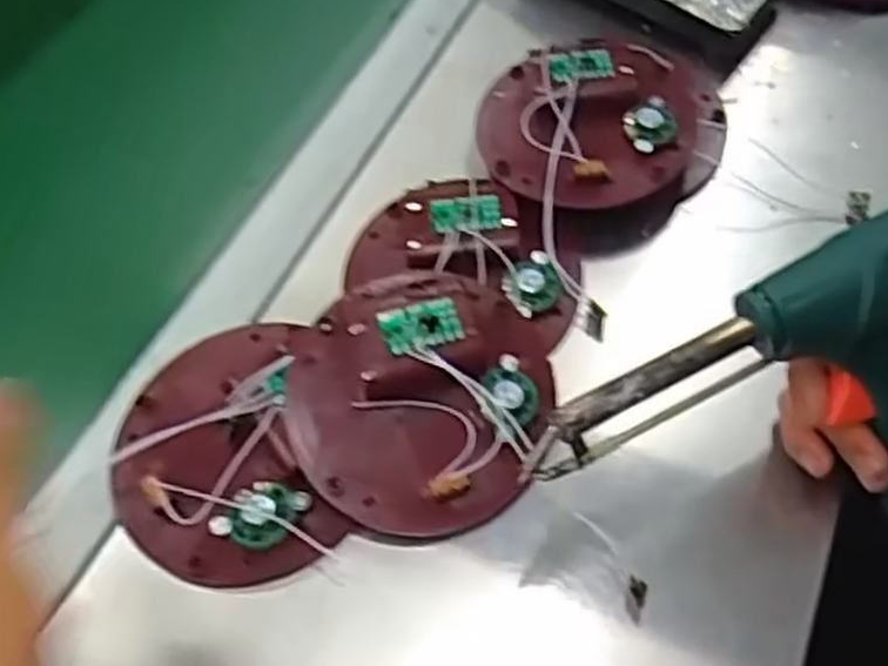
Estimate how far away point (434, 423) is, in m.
0.39
